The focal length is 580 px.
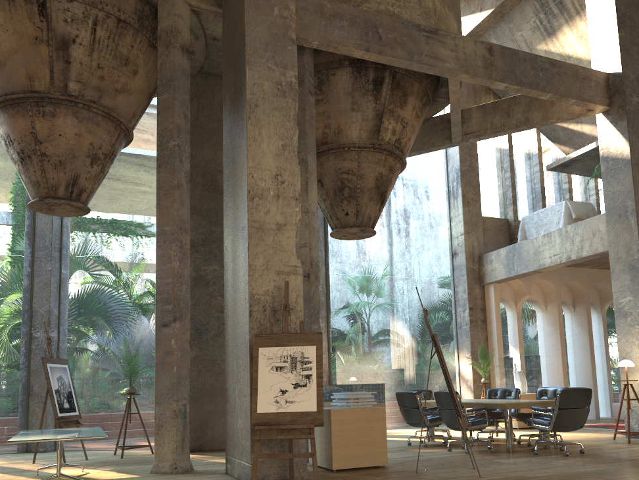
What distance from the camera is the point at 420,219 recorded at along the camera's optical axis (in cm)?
5937

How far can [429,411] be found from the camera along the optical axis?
889 cm

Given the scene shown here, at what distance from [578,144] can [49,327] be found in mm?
12358

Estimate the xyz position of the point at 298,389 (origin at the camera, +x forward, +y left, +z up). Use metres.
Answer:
(5.49, 0.21, -1.45)

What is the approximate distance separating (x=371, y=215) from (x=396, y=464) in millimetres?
4478

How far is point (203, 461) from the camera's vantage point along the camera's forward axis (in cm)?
778

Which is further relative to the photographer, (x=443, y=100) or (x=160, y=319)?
(x=443, y=100)

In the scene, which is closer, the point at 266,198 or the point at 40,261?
the point at 266,198

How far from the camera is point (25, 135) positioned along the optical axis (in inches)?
317

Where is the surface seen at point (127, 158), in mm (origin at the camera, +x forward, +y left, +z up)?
(45813, 14767, 6193)

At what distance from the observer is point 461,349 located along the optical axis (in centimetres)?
1366

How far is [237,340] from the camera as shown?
6449 mm

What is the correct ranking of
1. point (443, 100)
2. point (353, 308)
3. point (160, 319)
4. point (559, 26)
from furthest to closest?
point (353, 308) > point (559, 26) > point (443, 100) > point (160, 319)

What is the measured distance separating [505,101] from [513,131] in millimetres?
604

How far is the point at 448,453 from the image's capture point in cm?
786

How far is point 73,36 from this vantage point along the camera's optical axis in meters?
7.92

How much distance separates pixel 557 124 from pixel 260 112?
398 inches

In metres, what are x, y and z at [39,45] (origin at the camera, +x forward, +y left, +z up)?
(7.82, 3.60, 2.46)

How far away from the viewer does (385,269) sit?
52.0m

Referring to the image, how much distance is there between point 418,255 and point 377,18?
164 feet

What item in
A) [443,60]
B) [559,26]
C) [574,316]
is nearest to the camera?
[443,60]

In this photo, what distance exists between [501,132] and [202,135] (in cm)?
558

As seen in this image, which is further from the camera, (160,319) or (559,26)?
(559,26)
